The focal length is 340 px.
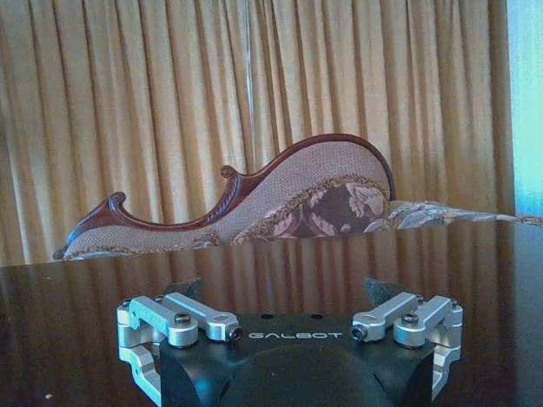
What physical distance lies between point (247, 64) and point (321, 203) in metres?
1.190

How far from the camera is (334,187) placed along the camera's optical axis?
4.677 feet

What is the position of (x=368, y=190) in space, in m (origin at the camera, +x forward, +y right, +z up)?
(1.420, 0.405, 0.054)

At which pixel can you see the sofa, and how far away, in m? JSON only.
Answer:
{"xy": [280, 204], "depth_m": 1.475}

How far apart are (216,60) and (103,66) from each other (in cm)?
71.4

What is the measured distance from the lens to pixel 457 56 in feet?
7.272

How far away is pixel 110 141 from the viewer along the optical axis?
2158mm

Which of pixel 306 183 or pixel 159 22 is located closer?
pixel 306 183

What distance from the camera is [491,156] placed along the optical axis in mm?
2221

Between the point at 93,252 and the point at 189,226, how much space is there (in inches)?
17.34

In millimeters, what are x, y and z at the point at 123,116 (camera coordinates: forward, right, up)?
(2144, -939, 553)

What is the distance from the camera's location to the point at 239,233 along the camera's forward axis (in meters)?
1.595

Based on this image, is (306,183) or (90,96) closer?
(306,183)

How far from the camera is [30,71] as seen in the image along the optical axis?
210.6 centimetres

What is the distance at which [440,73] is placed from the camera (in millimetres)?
2210

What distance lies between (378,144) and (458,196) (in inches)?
25.47

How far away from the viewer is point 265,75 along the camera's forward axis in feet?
7.073
